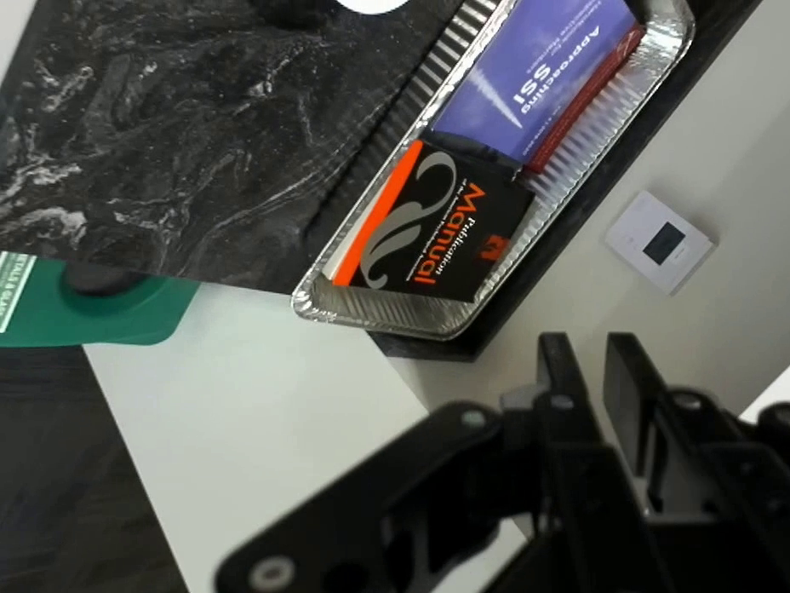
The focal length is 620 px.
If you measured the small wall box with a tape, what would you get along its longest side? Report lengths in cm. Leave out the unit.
12.1
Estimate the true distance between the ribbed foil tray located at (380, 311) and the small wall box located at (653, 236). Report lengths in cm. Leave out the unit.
35.9
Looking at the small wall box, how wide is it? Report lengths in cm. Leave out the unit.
8.3
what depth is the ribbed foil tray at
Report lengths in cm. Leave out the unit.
78.8
